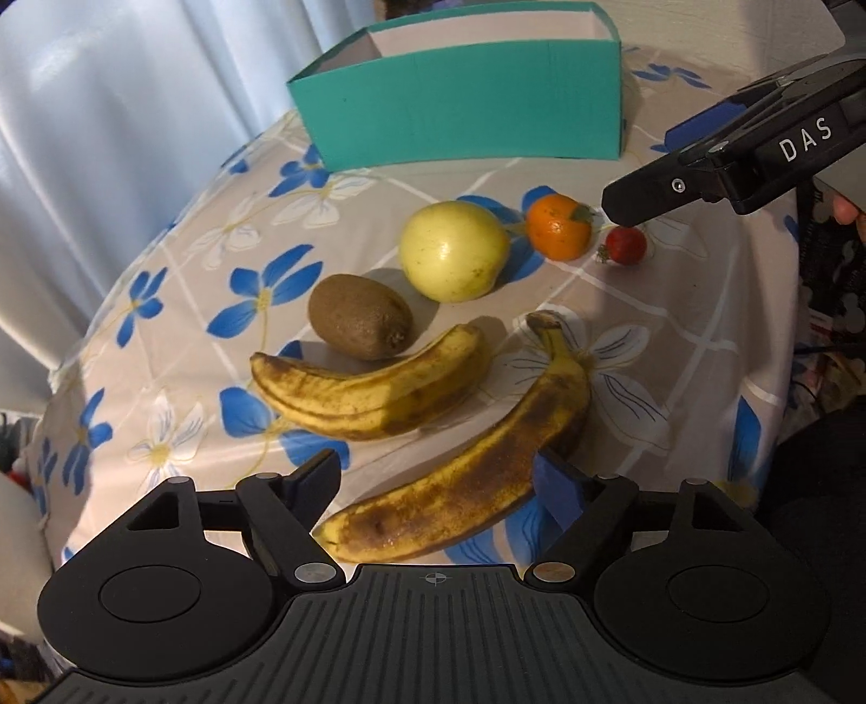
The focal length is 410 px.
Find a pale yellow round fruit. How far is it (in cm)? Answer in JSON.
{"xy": [455, 245], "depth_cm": 21.0}
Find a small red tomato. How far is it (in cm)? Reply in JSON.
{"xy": [623, 245], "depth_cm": 22.1}
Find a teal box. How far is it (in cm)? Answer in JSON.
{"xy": [503, 79], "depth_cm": 25.3}
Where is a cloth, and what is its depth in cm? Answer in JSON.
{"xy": [155, 399], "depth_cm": 27.3}
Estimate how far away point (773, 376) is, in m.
0.170
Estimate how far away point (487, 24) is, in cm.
35.5
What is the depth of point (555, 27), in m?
0.336
